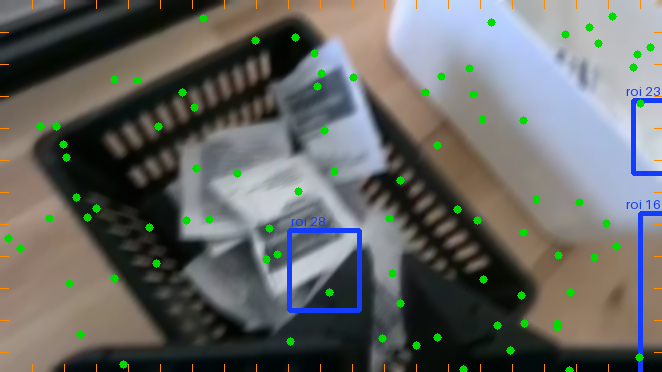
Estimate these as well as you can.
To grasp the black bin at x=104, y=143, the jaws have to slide left.
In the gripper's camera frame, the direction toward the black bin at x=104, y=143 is up.
